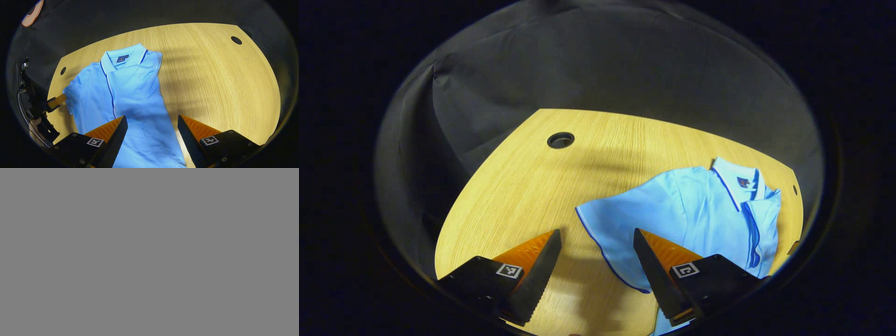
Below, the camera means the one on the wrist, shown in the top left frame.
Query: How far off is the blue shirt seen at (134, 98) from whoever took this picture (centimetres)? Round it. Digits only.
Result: 22
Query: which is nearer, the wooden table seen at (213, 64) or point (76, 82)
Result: wooden table seen at (213, 64)
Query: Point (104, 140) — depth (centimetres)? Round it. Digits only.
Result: 8
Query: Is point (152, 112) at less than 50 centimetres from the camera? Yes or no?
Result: Yes
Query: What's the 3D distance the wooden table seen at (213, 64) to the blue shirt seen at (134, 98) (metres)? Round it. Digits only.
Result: 0.23
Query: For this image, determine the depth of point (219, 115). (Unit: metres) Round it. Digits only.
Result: 0.17
